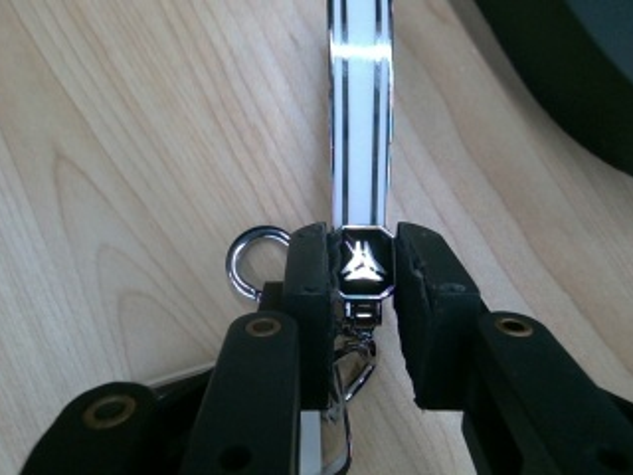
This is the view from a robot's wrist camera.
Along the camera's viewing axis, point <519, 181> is 132 mm out.
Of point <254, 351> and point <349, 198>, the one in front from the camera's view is point <254, 351>.
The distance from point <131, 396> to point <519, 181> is 122 mm.
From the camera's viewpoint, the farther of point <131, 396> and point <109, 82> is point <109, 82>.
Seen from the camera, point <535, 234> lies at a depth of 130 mm.
